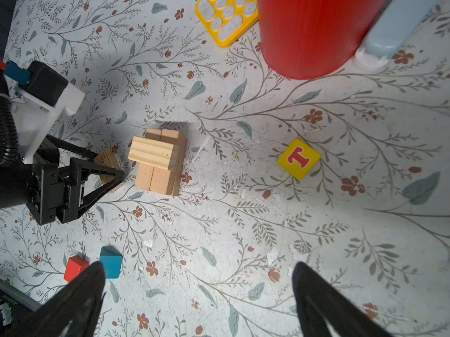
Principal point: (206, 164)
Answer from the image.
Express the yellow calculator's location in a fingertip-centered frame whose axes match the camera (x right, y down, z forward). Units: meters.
(0.037, -0.231, 0.152)
